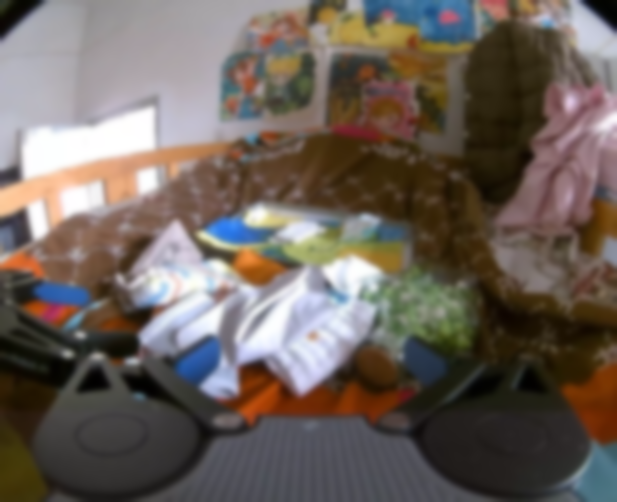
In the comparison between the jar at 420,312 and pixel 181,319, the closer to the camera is pixel 181,319.
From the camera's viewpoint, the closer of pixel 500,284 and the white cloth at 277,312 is the white cloth at 277,312.
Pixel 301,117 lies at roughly 118cm from the camera.
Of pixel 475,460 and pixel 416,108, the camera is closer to pixel 475,460.
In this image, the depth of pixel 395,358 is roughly 23cm.
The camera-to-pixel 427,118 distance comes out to 102cm.
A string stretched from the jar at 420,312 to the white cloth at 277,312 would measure 14cm.
